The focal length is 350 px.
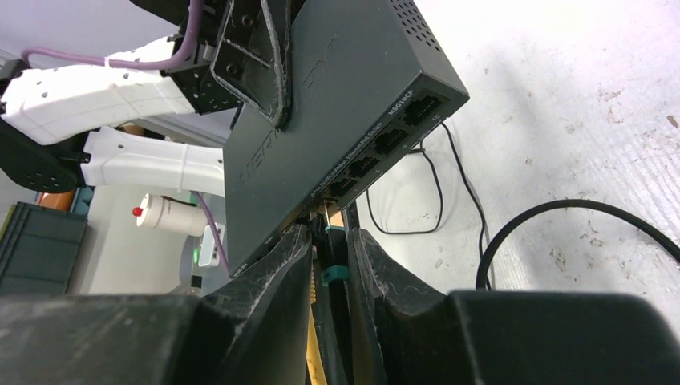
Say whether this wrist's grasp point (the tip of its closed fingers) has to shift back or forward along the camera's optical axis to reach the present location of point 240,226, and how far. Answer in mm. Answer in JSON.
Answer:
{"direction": "forward", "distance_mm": 45}

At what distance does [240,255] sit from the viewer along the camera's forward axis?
18.9 cm

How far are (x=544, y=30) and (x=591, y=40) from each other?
54mm

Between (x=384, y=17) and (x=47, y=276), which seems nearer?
(x=384, y=17)

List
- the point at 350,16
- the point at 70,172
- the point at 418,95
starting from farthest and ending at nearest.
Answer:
1. the point at 70,172
2. the point at 350,16
3. the point at 418,95

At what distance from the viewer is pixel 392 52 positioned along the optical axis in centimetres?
11.3

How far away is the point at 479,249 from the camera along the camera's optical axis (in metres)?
0.36

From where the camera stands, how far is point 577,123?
0.33 m

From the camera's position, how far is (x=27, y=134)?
0.35 meters

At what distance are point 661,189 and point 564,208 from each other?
0.225 feet

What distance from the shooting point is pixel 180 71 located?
305mm

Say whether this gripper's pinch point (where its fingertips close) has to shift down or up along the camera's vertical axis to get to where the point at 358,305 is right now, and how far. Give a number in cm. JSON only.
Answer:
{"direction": "down", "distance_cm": 1.8}

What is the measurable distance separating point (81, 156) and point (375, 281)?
17.47 inches

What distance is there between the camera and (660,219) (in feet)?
0.87

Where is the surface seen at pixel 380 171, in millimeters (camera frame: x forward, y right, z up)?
(138, 17, 8)

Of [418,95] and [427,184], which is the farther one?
[427,184]

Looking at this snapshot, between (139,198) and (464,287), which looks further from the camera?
(139,198)

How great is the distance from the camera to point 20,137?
352 millimetres

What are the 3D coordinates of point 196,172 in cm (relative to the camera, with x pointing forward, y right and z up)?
(46.1, -18.8, 2.6)

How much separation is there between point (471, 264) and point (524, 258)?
2.12 inches

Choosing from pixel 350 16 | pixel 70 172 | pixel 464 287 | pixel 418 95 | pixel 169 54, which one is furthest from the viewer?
pixel 70 172

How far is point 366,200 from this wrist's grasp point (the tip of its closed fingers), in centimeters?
37.3

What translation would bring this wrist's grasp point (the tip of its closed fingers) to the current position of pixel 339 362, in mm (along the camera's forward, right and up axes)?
(-22, 4, -45)

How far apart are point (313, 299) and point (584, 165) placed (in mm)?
301

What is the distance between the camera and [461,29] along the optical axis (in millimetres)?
473

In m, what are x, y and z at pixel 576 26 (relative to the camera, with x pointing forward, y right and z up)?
(0.357, 0.248, 0.171)

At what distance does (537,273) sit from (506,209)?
0.227 feet
